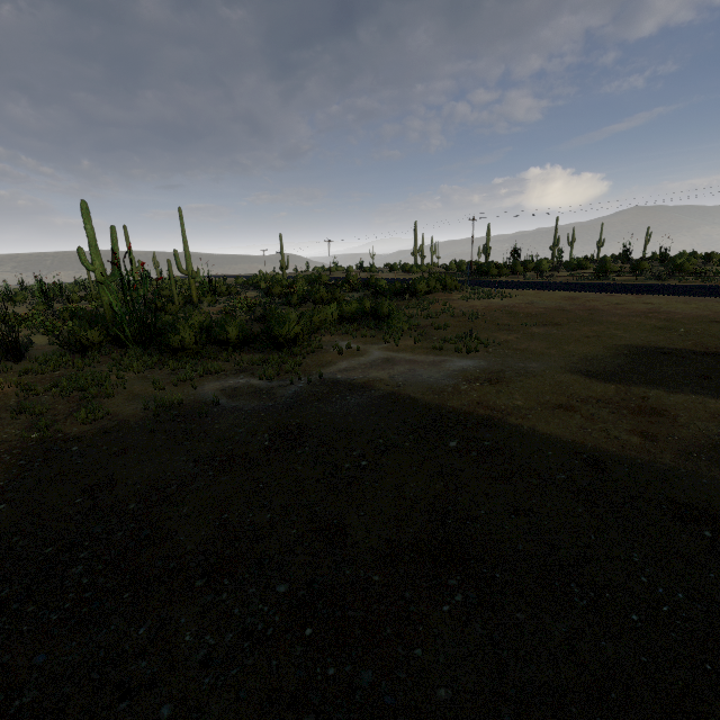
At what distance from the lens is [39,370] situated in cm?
1516

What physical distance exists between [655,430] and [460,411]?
4.14m

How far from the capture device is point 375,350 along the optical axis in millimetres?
16609

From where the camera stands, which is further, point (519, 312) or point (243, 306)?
point (243, 306)

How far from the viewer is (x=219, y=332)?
17438mm

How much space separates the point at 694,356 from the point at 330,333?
52.3 feet

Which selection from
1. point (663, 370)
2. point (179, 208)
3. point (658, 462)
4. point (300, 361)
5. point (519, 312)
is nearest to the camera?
point (658, 462)

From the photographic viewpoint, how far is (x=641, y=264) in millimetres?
43250

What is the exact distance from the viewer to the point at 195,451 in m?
8.09

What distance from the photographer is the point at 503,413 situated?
9148mm

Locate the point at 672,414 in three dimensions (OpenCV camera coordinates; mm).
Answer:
(7337, 1282, 8461)

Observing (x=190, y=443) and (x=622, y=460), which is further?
(x=190, y=443)

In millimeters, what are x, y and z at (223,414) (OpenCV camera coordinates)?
(-3889, 1552, 10242)

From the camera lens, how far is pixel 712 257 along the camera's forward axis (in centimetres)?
5459

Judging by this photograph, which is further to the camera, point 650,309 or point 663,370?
point 650,309

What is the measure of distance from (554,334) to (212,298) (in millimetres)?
33403

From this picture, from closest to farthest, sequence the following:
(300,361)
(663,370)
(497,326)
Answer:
1. (663,370)
2. (300,361)
3. (497,326)

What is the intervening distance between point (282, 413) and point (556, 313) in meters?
19.0

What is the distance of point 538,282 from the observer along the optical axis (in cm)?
3834

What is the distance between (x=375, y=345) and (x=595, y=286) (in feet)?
84.6

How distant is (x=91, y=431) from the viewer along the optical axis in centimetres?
968

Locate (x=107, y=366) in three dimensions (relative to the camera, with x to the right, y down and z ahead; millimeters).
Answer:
(-10792, 264, 15383)

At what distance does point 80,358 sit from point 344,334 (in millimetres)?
12925
